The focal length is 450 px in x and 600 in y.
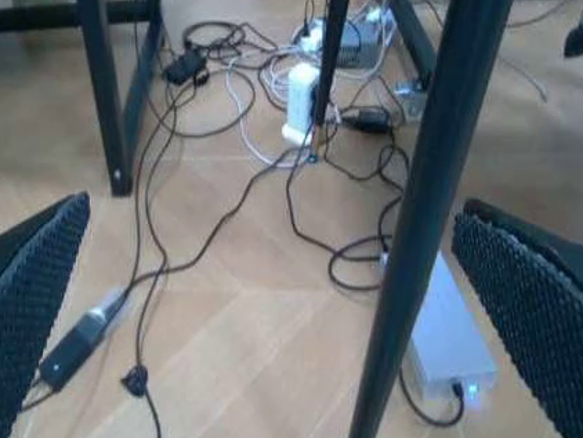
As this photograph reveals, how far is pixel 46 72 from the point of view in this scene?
1568 mm

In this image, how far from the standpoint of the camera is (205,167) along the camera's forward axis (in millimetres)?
1259

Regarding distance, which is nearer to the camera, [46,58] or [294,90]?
[294,90]

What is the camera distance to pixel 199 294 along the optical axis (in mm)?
990

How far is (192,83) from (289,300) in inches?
31.98

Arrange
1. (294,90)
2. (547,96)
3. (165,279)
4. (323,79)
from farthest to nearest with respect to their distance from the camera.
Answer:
(547,96) > (294,90) > (323,79) > (165,279)

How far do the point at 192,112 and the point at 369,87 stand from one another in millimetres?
600

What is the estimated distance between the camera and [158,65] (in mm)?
1601

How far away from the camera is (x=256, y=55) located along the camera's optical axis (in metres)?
1.671

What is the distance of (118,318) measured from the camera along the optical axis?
93.6 cm

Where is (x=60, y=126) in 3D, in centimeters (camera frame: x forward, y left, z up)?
(136.5, 75.3, 22.6)

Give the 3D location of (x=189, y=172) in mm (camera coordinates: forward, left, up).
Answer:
(1245, 290, 101)

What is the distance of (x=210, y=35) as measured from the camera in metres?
1.764

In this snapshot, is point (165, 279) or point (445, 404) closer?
point (445, 404)

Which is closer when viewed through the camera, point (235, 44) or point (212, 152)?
point (212, 152)

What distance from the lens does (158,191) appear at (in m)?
1.191

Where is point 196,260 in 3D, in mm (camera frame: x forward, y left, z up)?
(1050, 227, -74)

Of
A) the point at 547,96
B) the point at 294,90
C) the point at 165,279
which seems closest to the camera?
the point at 165,279

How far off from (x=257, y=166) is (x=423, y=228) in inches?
33.59

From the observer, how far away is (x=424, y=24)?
6.008 ft

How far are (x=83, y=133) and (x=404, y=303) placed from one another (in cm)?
117.6

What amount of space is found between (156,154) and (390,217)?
26.56 inches

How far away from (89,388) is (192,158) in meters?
0.602
